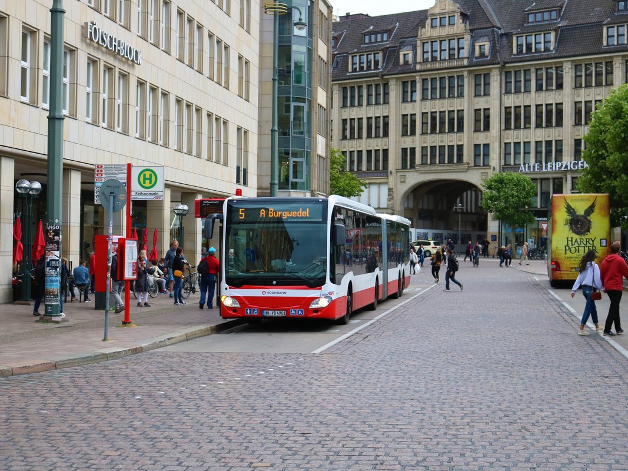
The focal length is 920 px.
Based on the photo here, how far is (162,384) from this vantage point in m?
10.7

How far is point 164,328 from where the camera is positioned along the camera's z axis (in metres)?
17.8

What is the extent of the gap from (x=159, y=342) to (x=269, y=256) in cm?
356

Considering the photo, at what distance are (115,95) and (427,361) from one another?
19.7 metres

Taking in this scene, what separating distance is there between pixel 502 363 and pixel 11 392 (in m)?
6.55

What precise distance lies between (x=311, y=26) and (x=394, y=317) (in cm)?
3384

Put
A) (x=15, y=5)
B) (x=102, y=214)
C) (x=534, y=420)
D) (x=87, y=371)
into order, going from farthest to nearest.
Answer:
(x=102, y=214)
(x=15, y=5)
(x=87, y=371)
(x=534, y=420)

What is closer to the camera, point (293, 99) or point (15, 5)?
point (15, 5)

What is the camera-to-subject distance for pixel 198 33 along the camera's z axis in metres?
37.3

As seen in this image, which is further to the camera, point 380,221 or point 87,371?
point 380,221

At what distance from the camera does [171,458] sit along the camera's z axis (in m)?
6.81

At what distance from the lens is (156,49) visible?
33.1 metres

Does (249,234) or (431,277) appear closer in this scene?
(249,234)

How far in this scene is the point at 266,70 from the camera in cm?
5025

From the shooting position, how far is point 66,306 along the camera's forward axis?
23.9 m

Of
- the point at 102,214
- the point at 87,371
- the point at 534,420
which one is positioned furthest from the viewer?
the point at 102,214

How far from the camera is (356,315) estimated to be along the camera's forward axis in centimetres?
2306

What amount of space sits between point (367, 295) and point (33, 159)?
994 centimetres

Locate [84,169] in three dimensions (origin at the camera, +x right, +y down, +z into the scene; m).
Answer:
(-7.06, -2.02, 28.30)

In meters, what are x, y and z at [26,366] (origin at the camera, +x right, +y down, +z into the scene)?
(-3.68, 1.68, 11.78)

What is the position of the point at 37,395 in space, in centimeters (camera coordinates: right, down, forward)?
(-297, 172, 987)

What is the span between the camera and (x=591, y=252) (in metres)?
17.3

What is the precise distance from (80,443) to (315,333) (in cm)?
1075
